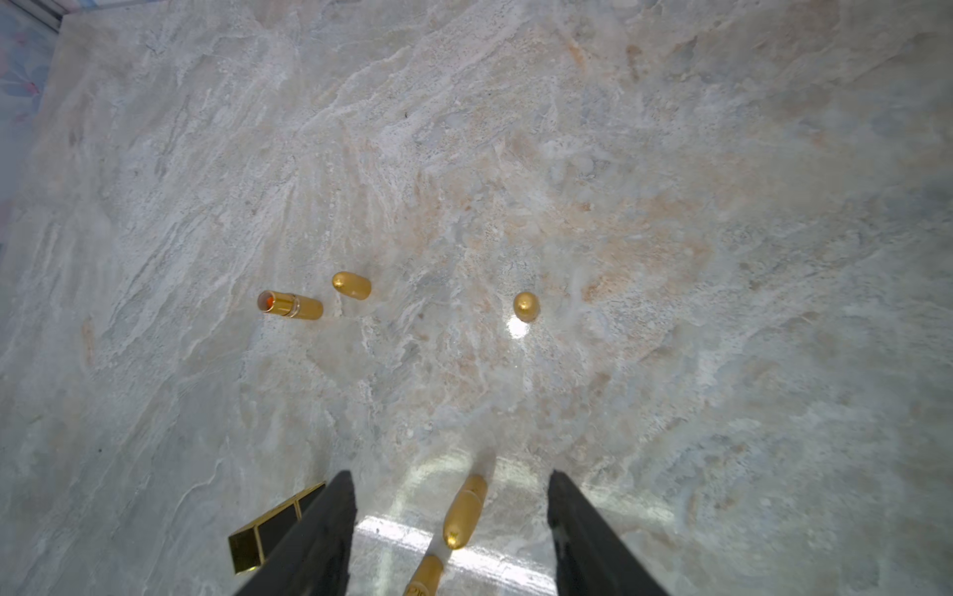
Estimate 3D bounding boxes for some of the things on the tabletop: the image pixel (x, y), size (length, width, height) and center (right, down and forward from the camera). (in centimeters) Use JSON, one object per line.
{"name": "gold lipstick cap", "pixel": [461, 518], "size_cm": [1.8, 1.6, 7.2], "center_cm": [-0.5, 12.7, 22.1]}
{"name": "gold lipstick cap", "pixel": [351, 284], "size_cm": [1.7, 1.5, 3.8], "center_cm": [-10.2, -0.8, 27.6]}

